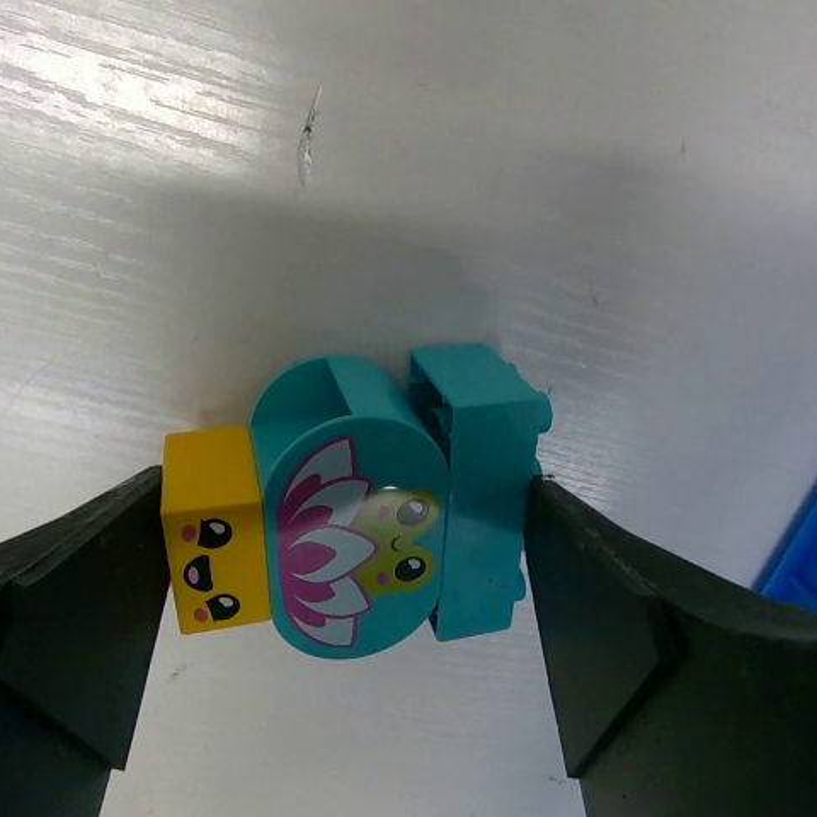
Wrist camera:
Camera-to-yellow brick located at x=213, y=514 range (inches)? The camera is 5 inches from the yellow brick located at x=213, y=514.
